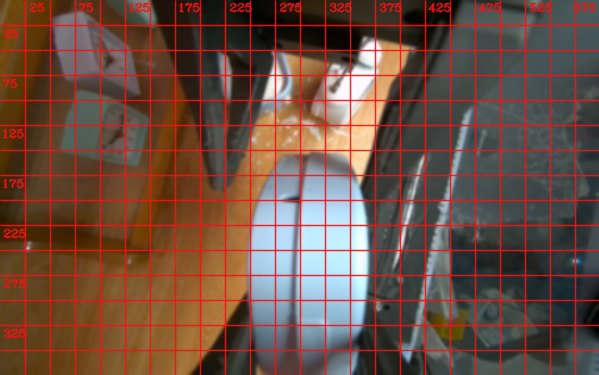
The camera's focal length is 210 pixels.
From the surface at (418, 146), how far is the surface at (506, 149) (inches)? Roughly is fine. Around 16 inches
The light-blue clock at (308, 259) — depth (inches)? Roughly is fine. Around 3 inches
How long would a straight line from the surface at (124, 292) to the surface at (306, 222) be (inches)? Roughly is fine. Around 13 inches
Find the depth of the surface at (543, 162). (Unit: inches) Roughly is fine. Around 14 inches
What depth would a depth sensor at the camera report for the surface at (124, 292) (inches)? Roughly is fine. Around 11 inches
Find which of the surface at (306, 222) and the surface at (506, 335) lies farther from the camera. The surface at (506, 335)
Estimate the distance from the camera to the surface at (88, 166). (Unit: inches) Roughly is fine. Around 10 inches
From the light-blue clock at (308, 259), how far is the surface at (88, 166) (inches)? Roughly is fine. Around 13 inches
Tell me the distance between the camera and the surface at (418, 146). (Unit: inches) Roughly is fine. Around 3 inches
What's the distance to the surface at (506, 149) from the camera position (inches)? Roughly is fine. Around 14 inches
